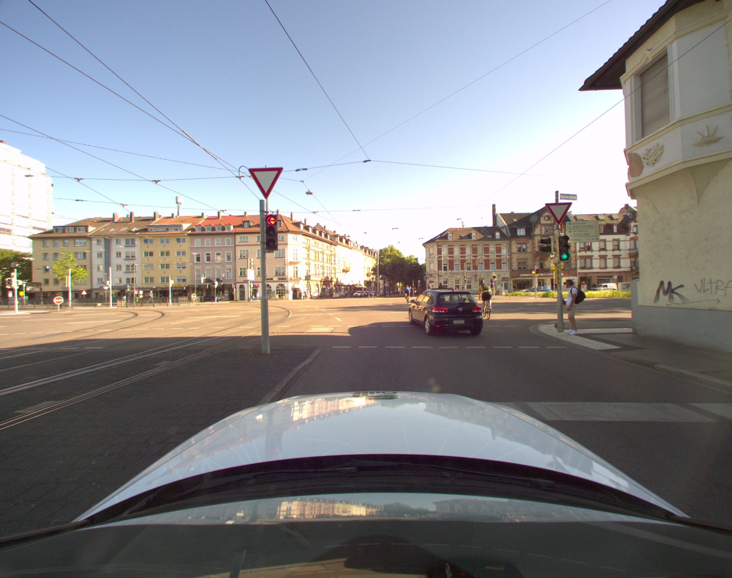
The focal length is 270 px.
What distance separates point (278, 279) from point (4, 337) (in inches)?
1912

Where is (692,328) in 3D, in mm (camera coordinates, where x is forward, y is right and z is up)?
(6235, 7318, -932)

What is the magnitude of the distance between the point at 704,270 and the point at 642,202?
7.61ft

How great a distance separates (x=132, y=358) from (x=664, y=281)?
41.9ft

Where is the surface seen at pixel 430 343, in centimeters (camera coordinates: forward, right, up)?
(739, 160, -150)

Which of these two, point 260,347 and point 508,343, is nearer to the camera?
point 260,347

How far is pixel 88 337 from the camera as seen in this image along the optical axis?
913 centimetres

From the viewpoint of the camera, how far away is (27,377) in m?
4.73

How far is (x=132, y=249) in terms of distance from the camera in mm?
58537

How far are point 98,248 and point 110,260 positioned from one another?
152 inches

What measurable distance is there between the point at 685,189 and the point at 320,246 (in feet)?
216

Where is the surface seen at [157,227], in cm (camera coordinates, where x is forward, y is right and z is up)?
(5894, -4599, 1261)

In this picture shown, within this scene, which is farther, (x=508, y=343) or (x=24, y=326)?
(x=24, y=326)

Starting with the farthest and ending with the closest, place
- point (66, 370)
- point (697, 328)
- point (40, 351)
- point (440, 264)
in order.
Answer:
1. point (440, 264)
2. point (40, 351)
3. point (697, 328)
4. point (66, 370)

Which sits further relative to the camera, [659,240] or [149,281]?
[149,281]

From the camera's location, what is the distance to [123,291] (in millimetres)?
61001

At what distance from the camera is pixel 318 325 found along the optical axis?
35.7ft

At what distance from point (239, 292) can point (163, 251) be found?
60.5 ft

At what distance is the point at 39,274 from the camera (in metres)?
58.9

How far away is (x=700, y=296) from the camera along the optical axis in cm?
615

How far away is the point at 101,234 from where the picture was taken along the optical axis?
192 ft

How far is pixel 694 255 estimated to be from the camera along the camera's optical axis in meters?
6.24

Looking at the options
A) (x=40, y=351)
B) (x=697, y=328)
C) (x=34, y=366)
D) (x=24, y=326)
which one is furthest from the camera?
(x=24, y=326)
